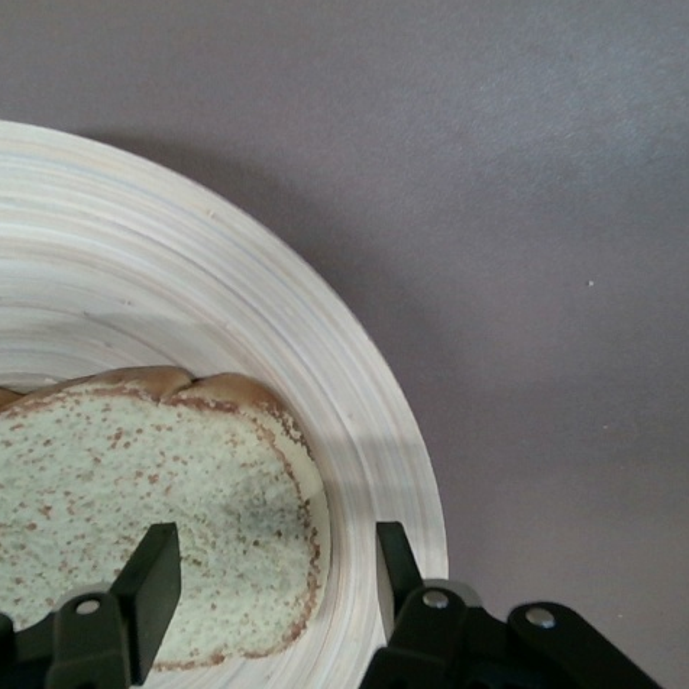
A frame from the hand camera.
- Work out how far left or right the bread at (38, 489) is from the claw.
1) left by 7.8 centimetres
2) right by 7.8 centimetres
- 1
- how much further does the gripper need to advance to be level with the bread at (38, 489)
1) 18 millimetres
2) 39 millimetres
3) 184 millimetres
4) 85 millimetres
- 1
